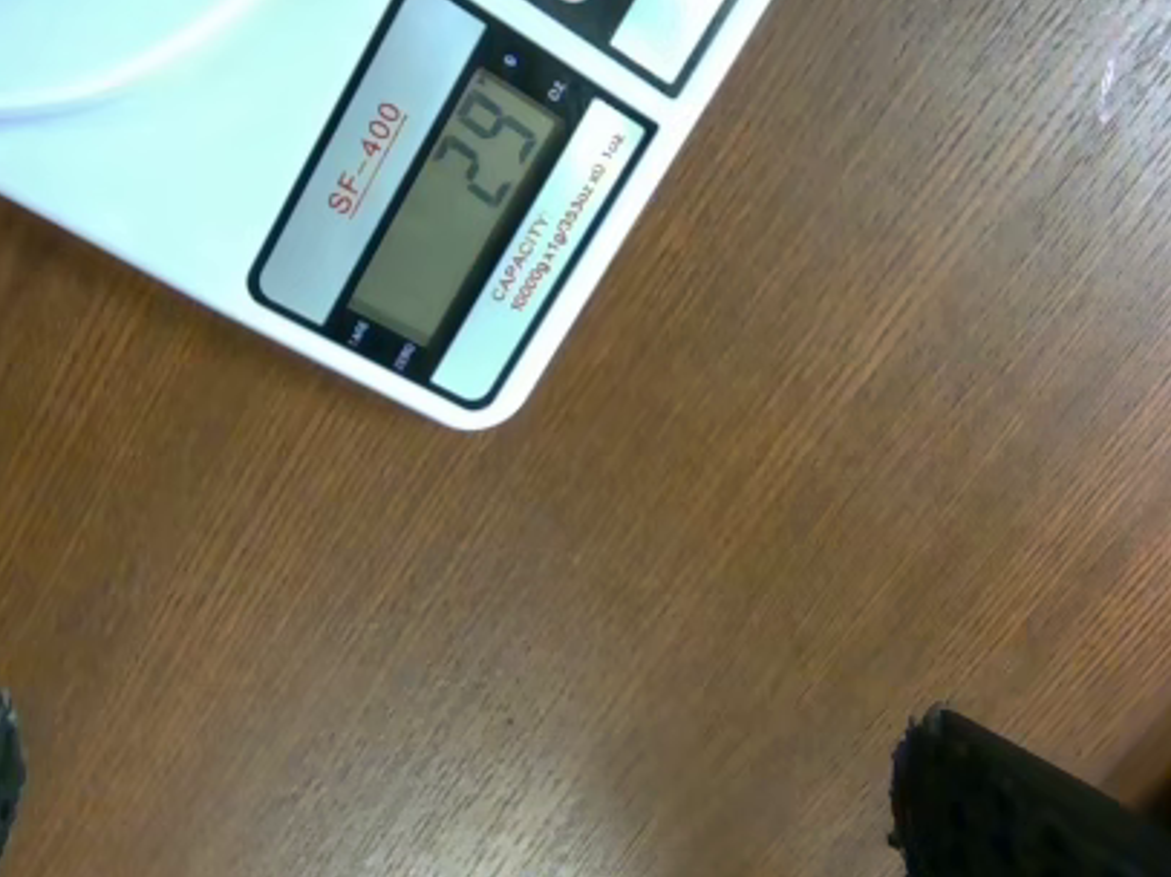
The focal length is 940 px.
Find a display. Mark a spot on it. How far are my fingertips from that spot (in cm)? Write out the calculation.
Where the fingertips would meet: at (465, 754), depth ~ 9.5 cm
Display: at (503, 134), depth ~ 17.9 cm
Ahead = object depth - fingertip depth = 17.9 - 9.5 = 8.4 cm
Right of the fingertips ~ 0.6 cm
Down from the fingertips ~ -8.9 cm
Distance = sqrt(ahead**2 + right**2 + down**2) = sqrt(8.4**2 + 0.6**2 + (-8.9)**2) = 12.3 cm
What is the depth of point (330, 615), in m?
0.227
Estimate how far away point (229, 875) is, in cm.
24.7
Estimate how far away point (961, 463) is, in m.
0.224
